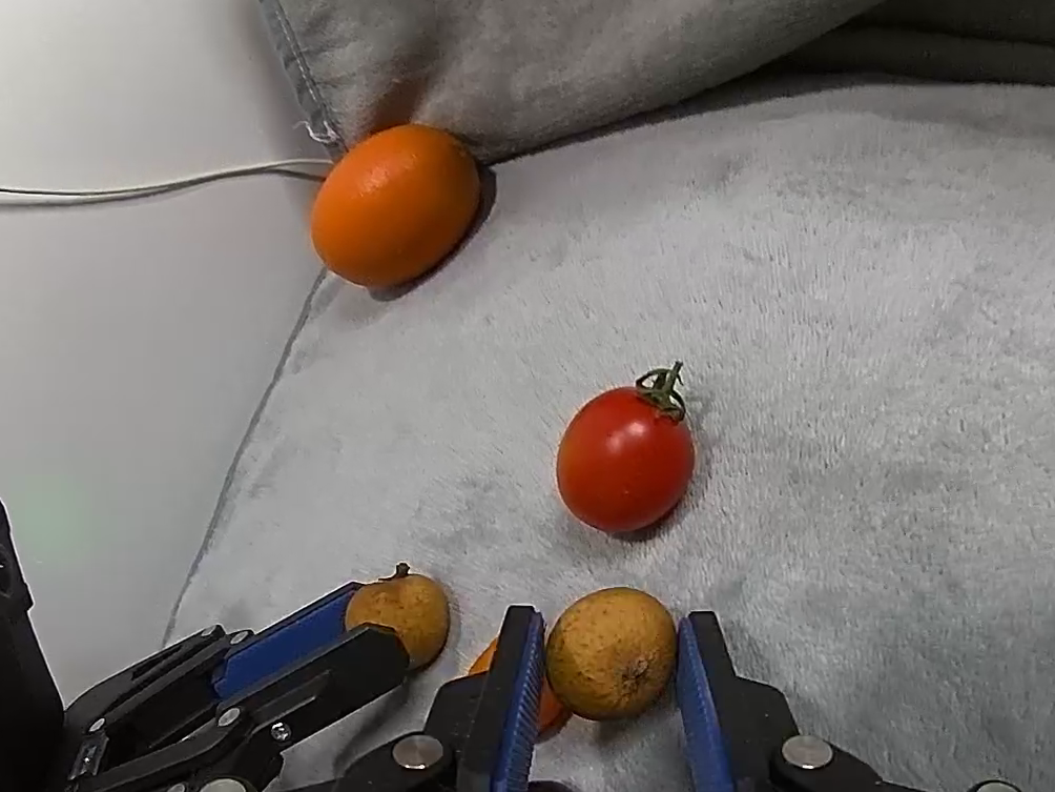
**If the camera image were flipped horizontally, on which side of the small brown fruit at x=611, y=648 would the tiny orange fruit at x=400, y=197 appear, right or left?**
right

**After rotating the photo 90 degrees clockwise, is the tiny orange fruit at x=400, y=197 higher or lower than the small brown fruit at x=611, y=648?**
higher

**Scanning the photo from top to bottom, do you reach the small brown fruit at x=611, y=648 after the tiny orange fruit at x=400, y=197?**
yes

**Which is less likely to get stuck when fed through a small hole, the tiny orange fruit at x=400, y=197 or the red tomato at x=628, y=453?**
the red tomato

